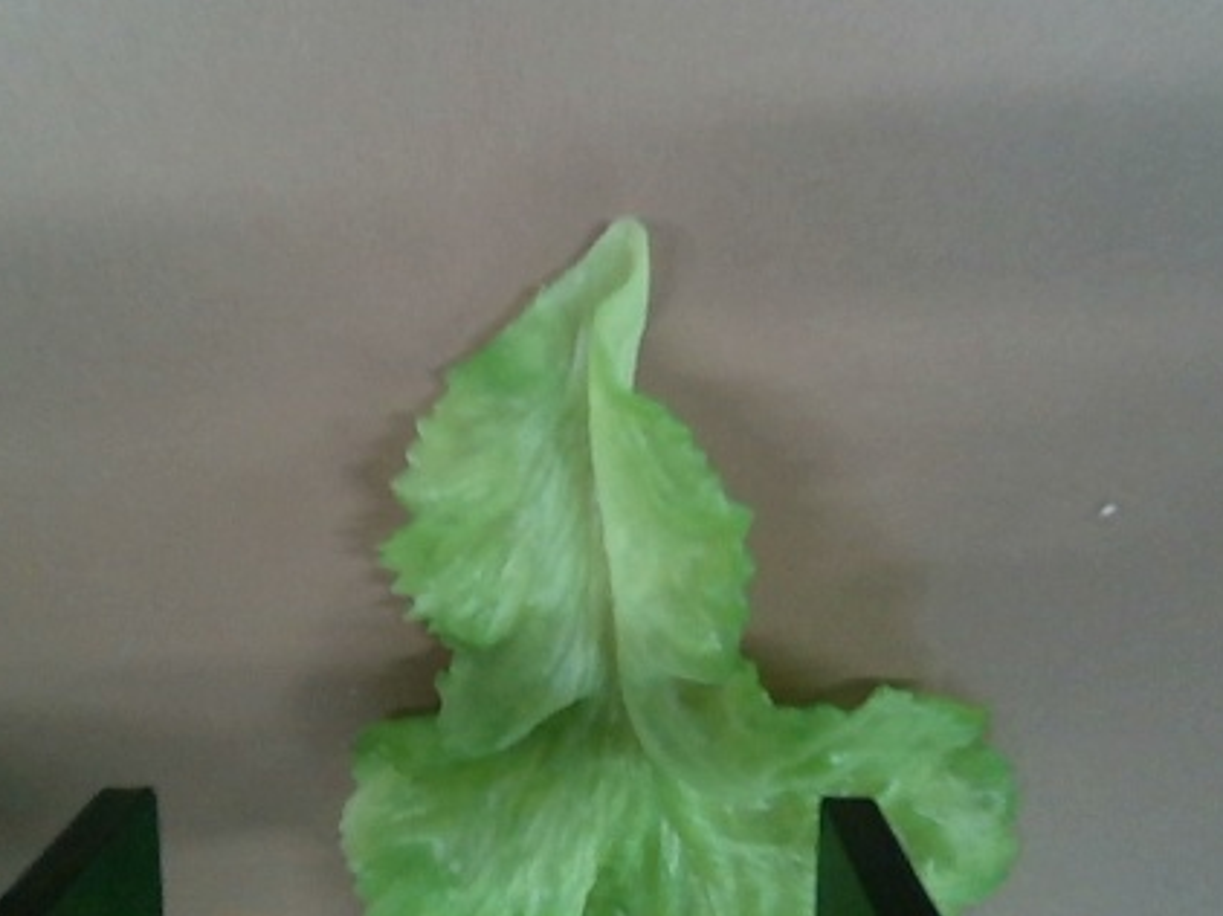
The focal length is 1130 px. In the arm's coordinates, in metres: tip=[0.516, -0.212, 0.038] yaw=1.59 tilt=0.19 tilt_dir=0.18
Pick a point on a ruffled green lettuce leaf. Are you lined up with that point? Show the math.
Ruffled green lettuce leaf: pixel (624, 844)
Spot straight below the gripper: (501, 715)
Offset right in the image ≈ 0.021 m
Offset up in the image ≈ -0.028 m
Image right, in the arm's axes = (cos(yaw), sin(yaw)) = (cos(1.59), sin(1.59)) = (-0.019, 1.000)
Image up, in the arm's axes = (-sin(yaw), cos(yaw)) = (-1.000, -0.019)
Move = offset right * image right + offset up * image up = 0.021 * (-0.019, 1.000) + (-0.028) * (-1.000, -0.019) = (0.028, 0.022) m
Goal = tip + move = (0.516, -0.212) + (0.028, 0.022) = (0.544, -0.190) m
Length of the move = sqrt(0.028^2 + 0.022^2) = 0.036 m
Lined up (within 0.02 m)? 0.036 >= 0.02, so no
